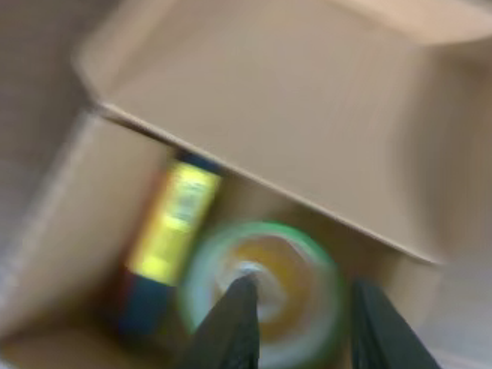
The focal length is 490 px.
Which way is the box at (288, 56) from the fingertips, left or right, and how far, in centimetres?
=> 1.2 left
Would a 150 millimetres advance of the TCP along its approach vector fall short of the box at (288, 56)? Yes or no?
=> yes
